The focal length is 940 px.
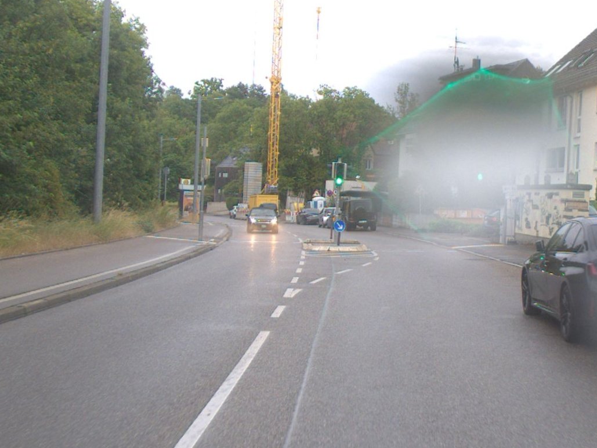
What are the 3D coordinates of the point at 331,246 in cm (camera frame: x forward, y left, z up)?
(3362, -120, -79)

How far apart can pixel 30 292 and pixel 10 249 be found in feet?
25.6

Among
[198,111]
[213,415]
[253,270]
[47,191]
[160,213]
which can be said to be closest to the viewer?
[213,415]

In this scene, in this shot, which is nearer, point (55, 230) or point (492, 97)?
point (55, 230)

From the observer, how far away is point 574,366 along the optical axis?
911cm

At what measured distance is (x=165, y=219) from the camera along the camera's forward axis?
155 feet

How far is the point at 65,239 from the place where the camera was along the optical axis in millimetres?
25750

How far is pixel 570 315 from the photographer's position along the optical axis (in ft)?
36.4

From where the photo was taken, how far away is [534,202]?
35.6 m

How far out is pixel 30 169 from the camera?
29353 mm

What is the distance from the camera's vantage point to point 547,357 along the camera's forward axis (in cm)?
959

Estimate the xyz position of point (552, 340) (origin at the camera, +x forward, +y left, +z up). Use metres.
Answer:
(10.84, -2.99, -1.31)

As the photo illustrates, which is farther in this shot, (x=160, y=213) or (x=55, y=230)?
(x=160, y=213)

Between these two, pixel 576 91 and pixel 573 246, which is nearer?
pixel 573 246

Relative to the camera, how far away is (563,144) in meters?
52.2

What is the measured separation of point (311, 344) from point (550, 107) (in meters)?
47.3

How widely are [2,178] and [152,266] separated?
18.5ft

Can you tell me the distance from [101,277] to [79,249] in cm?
823

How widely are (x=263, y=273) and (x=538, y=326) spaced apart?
1049cm

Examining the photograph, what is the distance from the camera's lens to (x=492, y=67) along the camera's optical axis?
256 ft

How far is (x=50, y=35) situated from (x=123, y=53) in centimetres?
1296

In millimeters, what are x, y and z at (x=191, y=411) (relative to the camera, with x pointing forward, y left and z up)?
(7140, 792, -1339)

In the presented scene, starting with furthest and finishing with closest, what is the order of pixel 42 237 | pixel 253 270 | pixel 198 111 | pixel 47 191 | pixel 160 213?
1. pixel 198 111
2. pixel 160 213
3. pixel 47 191
4. pixel 42 237
5. pixel 253 270
